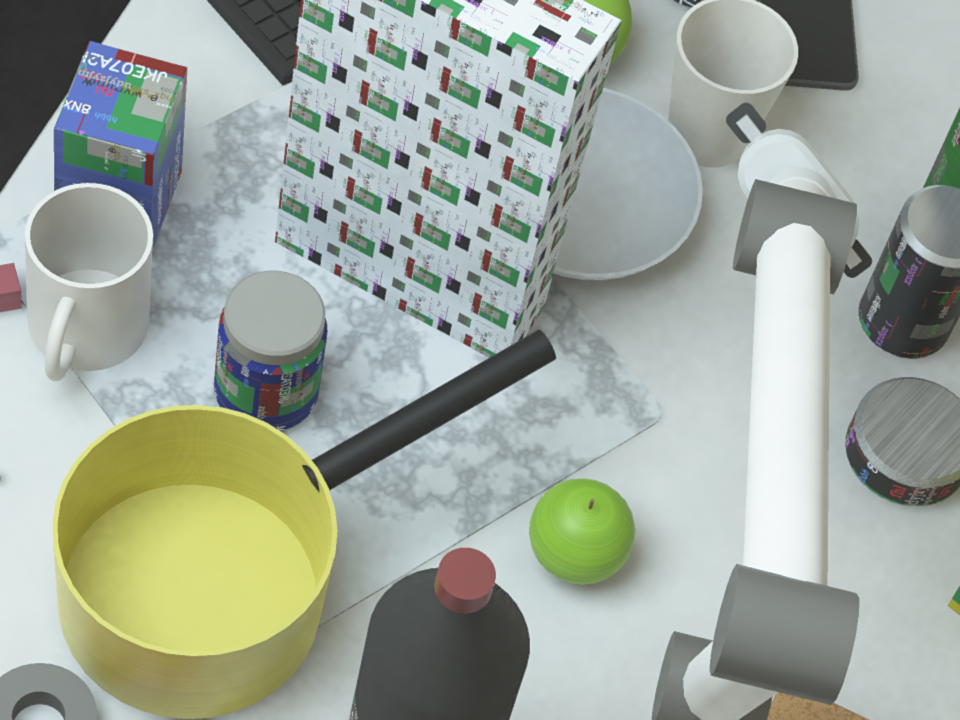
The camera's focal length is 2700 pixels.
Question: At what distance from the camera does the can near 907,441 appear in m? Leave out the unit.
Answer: 1.79

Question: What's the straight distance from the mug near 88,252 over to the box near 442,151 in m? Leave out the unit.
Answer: 0.27

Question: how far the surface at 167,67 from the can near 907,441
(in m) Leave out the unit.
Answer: 0.55

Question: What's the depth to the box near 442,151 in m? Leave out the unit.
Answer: 1.67

